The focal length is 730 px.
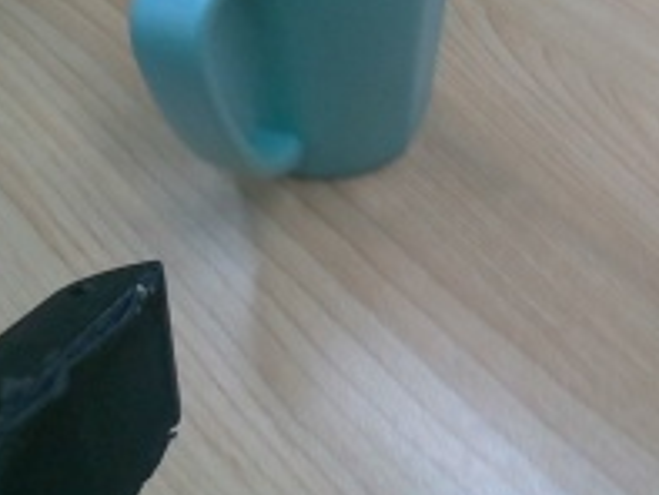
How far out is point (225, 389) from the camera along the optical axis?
0.652 ft

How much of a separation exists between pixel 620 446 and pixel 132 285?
14.1 centimetres

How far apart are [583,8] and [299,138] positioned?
0.139 m

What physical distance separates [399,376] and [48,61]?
0.179 meters

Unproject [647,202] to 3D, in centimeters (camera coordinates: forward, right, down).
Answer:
(21.9, 10.1, -1.4)

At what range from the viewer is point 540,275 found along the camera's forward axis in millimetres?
208

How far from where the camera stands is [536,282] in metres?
0.207

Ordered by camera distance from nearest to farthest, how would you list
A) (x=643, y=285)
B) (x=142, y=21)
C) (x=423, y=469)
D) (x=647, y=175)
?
(x=142, y=21) → (x=423, y=469) → (x=643, y=285) → (x=647, y=175)

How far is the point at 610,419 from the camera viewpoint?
181 millimetres

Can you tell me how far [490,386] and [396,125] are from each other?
0.084 m

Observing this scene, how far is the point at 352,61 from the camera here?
0.192m

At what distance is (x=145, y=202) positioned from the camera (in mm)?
239

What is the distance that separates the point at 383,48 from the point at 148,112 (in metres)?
0.103

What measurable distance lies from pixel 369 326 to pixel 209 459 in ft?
0.177

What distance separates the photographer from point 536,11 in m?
0.277

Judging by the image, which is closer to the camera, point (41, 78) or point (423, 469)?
point (423, 469)

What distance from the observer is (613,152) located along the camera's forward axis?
9.16 inches

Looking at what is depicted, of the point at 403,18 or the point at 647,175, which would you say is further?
the point at 647,175

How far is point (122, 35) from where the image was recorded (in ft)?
0.942

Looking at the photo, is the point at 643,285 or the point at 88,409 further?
the point at 643,285

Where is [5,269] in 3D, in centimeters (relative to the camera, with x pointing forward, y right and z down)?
(23.0, -9.3, 0.6)

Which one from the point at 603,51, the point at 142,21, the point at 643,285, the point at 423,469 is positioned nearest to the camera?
the point at 142,21

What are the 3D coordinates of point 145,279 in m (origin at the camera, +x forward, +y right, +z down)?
(0.087, -0.020, 0.004)
